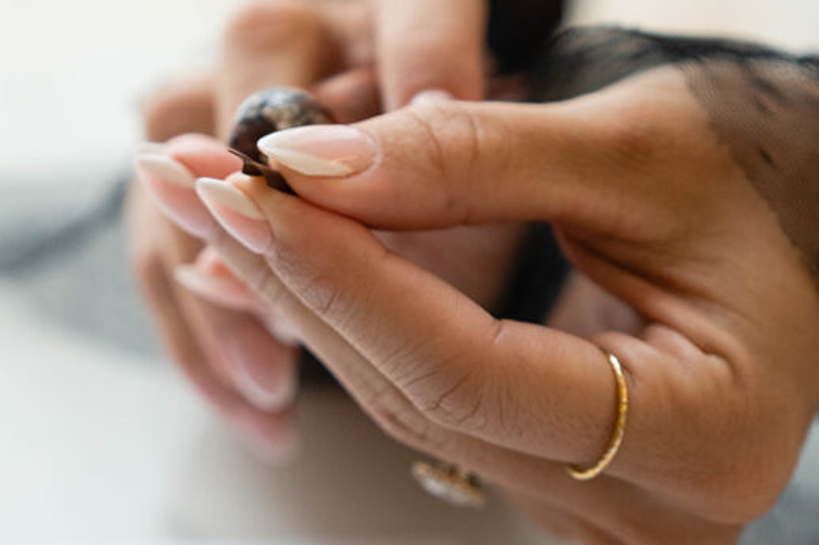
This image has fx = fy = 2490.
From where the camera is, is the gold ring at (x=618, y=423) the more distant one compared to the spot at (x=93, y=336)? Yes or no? no
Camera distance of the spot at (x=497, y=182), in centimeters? 38.0
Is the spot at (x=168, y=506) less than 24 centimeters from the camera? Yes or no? no
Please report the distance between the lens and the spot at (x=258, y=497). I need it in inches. 17.9
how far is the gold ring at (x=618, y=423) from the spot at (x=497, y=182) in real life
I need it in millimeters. 40
